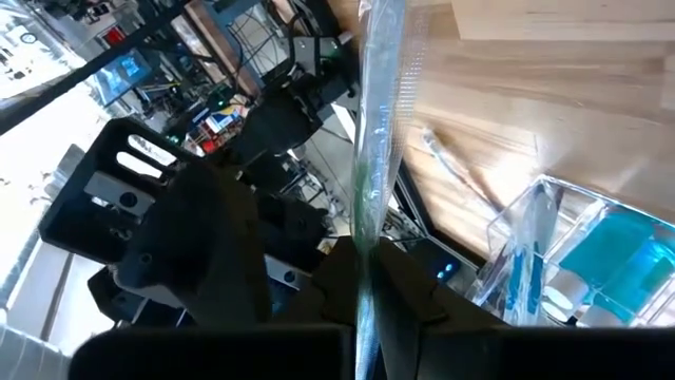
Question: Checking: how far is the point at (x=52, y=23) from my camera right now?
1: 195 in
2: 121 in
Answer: 2

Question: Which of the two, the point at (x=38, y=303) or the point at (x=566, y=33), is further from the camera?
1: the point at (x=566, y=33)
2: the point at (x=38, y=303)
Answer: 2

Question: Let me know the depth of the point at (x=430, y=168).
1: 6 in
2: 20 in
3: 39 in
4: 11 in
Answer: 2

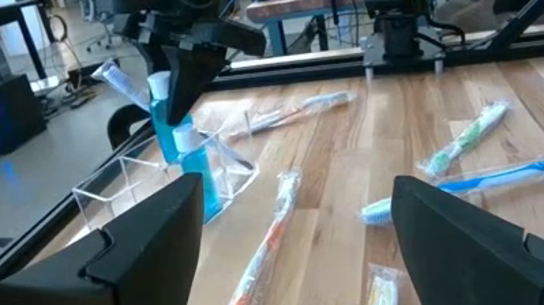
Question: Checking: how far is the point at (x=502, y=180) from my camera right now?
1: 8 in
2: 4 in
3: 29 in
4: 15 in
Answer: 4

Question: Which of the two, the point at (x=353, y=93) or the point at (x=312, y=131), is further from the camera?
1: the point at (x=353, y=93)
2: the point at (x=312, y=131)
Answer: 1

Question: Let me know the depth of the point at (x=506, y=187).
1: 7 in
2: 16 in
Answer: 2

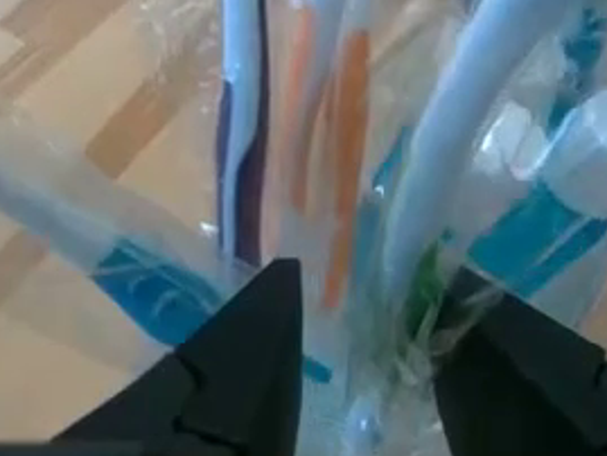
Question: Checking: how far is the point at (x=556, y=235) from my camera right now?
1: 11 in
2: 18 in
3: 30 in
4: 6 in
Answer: 4

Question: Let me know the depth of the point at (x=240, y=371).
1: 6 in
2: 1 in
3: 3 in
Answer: 3

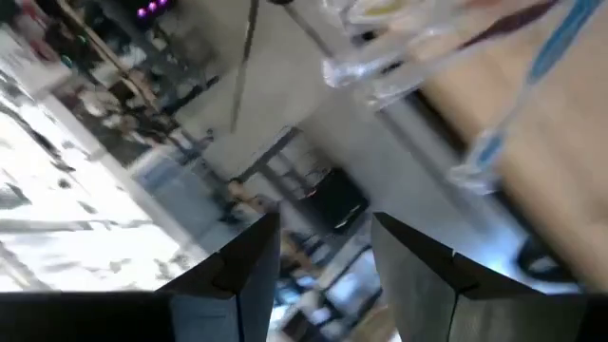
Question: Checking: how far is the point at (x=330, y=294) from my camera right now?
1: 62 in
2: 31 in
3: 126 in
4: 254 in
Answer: 3

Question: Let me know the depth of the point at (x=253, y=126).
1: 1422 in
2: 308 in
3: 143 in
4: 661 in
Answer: 3

